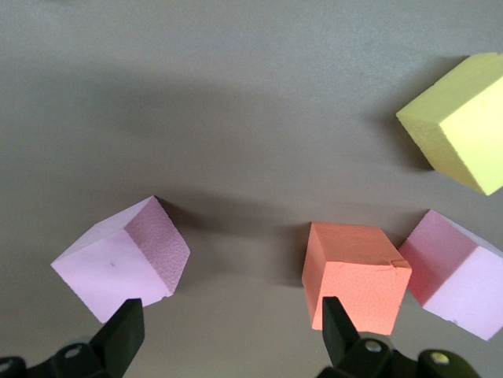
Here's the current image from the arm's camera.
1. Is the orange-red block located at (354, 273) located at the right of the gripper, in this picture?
Yes.
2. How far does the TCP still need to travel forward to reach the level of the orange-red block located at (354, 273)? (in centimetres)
4.1 centimetres.
